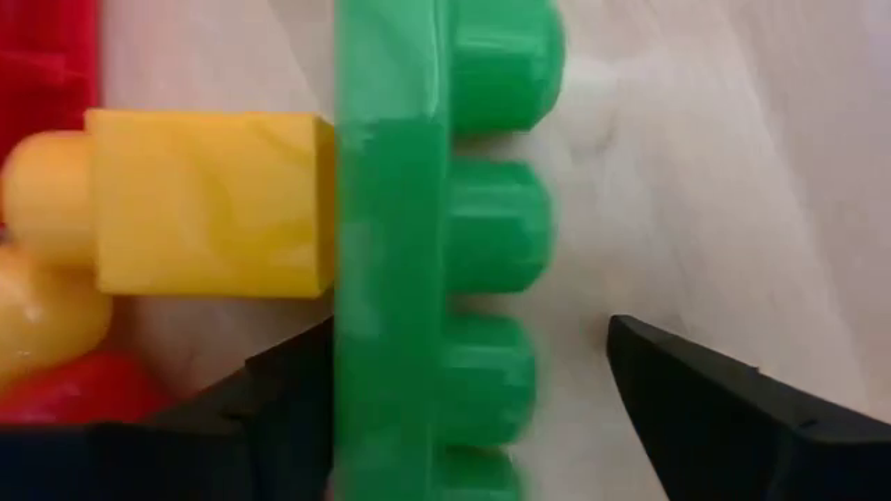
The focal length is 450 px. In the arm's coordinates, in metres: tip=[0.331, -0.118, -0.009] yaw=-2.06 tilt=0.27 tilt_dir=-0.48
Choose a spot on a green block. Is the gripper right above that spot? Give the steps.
Green block: at (446, 265)
Going straight down, the gripper lands at: (490, 329)
Offset right in the picture ≈ -0.011 m
Offset up in the picture ≈ 0.019 m
Picture right, in the arm's axes = (cos(yaw), sin(yaw)) = (cos(-2.06), sin(-2.06)) = (-0.470, -0.883)
Picture up, in the arm's axes = (-sin(yaw), cos(yaw)) = (0.883, -0.470)
Move = offset right * picture right + offset up * picture up = -0.011 * (-0.470, -0.883) + 0.019 * (0.883, -0.470) = (0.022, 0.001) m
Target = tip + move = (0.331, -0.118) + (0.022, 0.001) = (0.353, -0.117) m
Distance to move = sqrt(0.022^2 + 0.001^2) = 0.022 m
Lined up (within 0.02 m)? 0.022 >= 0.02, so no
